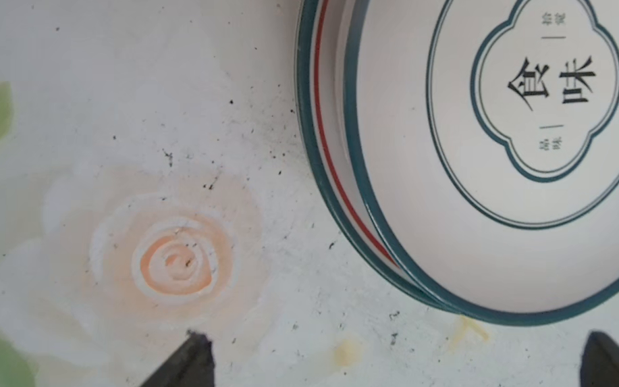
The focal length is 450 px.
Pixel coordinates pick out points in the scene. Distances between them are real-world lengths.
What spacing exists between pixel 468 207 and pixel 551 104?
54mm

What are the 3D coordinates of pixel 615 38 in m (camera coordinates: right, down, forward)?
(0.133, -0.062, 0.171)

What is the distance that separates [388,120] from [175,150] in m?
0.082

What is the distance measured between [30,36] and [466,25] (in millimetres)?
150

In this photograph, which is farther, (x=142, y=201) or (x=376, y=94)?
(x=142, y=201)

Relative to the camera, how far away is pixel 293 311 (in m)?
0.212

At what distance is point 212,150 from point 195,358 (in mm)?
102

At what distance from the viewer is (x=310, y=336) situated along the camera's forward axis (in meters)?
0.217

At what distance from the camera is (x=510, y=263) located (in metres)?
0.181

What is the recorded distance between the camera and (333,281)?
21.2cm

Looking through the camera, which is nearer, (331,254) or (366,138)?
(366,138)

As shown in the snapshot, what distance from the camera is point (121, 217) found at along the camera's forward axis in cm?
18.8

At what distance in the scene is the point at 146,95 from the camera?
0.178 meters

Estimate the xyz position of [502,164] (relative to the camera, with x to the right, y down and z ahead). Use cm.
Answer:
(7.8, -1.0, 17.5)

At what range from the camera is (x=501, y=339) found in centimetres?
24.1

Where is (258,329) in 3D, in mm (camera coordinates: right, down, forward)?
(-19, 51, 211)

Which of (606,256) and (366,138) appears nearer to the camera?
(366,138)

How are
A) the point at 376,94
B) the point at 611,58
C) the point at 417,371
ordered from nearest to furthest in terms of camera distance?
the point at 376,94, the point at 611,58, the point at 417,371

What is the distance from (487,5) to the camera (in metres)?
0.157

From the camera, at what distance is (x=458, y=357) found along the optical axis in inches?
9.36

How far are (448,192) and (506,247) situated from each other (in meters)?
0.036

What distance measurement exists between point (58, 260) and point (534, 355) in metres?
0.227

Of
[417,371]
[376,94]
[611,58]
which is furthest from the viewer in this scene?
[417,371]
